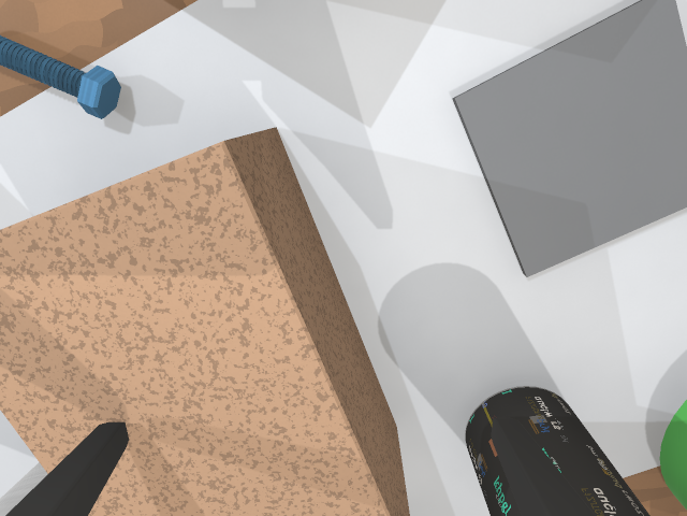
camera depth of the box at (198, 344) (cm) = 11.7
the bolt at (86, 86) → the box at (198, 344) length (cm) = 10.5
the bolt at (86, 86) z distance from camera (cm) = 15.4
the spot at (137, 22) distance from viewpoint (cm) = 16.3
farther target (the spot at (116, 305), the tile at (586, 134)) = tile at (586, 134)
the spot at (260, 110) depth from viewpoint (cm) = 17.1
lens-to-spot at (565, 453) distance (cm) = 16.5
point-to-point distance the spot at (565, 453)–the tile at (586, 134) (cm) = 12.1
